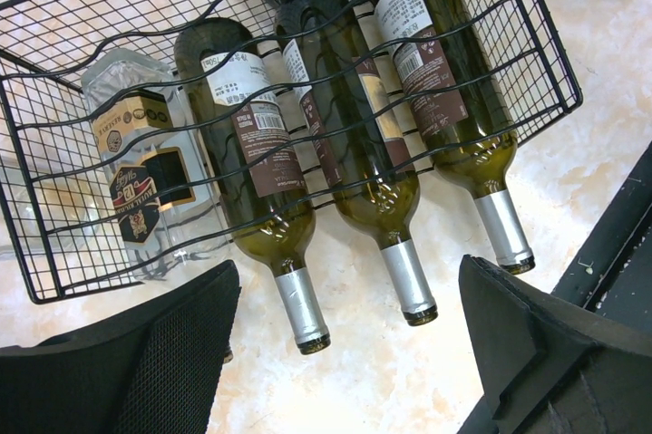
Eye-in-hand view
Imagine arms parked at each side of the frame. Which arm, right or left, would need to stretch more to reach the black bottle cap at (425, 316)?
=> Left.
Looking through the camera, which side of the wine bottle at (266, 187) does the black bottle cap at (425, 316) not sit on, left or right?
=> Left.
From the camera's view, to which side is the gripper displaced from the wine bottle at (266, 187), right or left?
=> Right.
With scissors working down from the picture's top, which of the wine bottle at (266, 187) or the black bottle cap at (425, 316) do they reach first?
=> The wine bottle.
